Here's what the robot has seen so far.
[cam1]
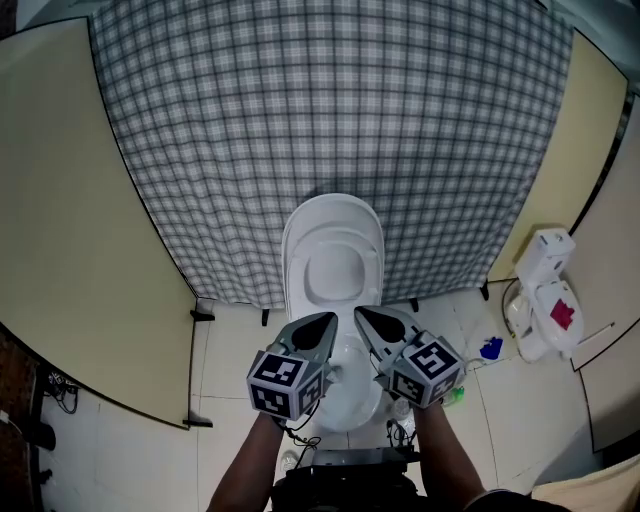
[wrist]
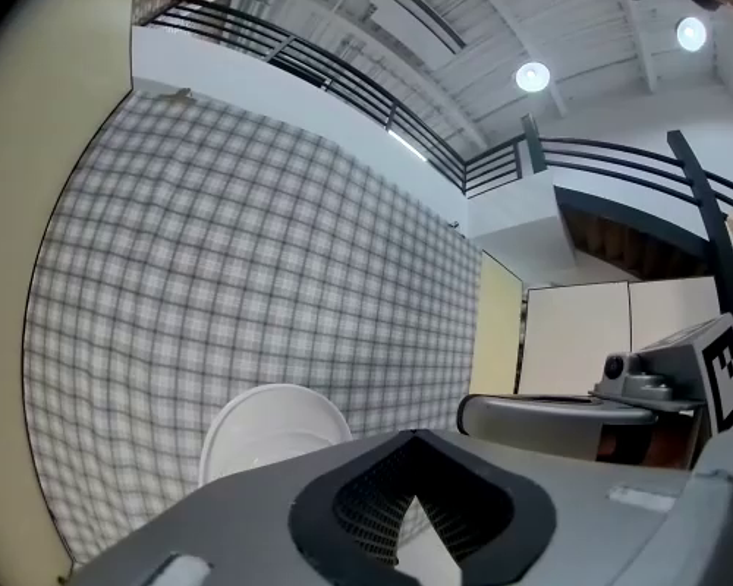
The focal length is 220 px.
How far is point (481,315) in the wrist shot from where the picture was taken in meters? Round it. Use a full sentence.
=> Seen from the camera, point (481,315) in the wrist shot lies at a depth of 1.2 meters.
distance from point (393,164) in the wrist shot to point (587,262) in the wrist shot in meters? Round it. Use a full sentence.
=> Between point (393,164) in the wrist shot and point (587,262) in the wrist shot, the distance is 2.8 meters.
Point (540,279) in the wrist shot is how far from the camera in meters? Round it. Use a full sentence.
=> In camera coordinates, point (540,279) in the wrist shot has a depth of 2.6 meters.
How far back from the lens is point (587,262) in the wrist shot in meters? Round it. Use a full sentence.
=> The range from the camera to point (587,262) in the wrist shot is 2.1 meters.
